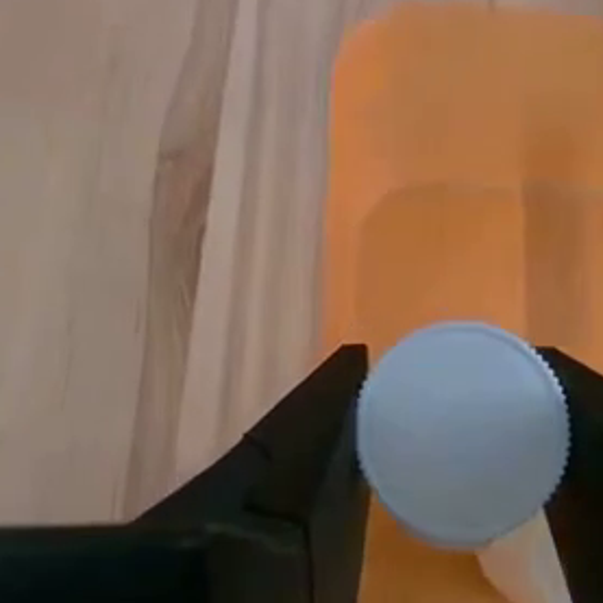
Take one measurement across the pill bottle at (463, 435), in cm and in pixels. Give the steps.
True size ≈ 2.6 cm
Opposite edges: (463, 323), (463, 549)
Size in the image = 549 − 323 = 226 px
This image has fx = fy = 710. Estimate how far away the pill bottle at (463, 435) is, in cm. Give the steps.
Depth = focal length × true size ÷ size in the image = 710 × 2.6 ÷ 226 = 8.2 cm
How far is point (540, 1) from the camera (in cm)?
22.7
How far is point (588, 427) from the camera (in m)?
0.079
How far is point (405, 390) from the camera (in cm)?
8.3
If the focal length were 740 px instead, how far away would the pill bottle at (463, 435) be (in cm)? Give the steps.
Depth = focal length × true size ÷ size in the image = 740 × 2.6 ÷ 226 = 8.5 cm
